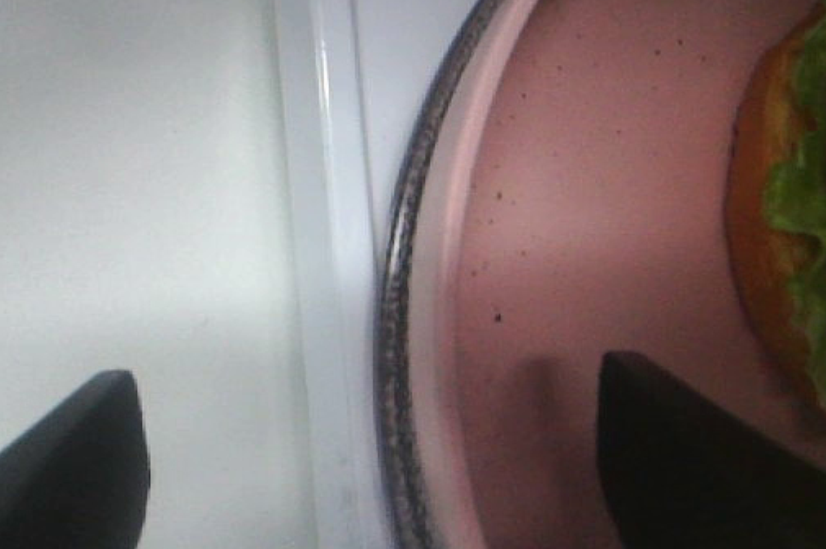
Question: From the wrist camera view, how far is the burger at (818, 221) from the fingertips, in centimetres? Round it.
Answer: 9 centimetres

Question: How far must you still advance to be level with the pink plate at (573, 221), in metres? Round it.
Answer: 0.05 metres

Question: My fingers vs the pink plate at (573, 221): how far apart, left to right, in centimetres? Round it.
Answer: 4 centimetres right

